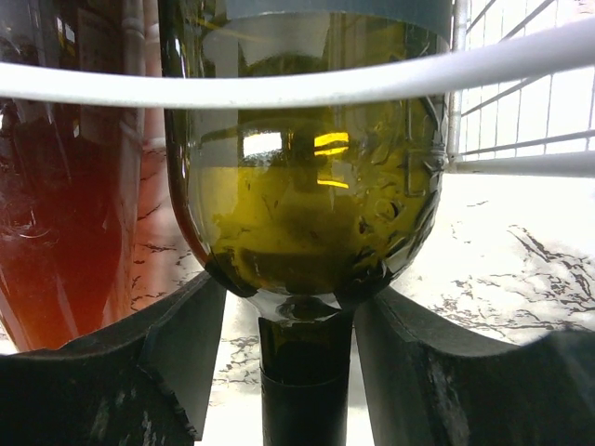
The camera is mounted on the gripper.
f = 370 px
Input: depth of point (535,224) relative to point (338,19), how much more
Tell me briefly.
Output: Estimated 7.4 cm.
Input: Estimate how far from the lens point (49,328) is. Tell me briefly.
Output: It's roughly 12.1 cm from the lens.
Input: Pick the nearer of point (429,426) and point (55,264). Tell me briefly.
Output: Point (429,426) is closer.
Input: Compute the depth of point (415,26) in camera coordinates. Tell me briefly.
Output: About 7.2 cm from the camera.
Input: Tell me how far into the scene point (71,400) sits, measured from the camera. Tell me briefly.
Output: 5.3 cm.
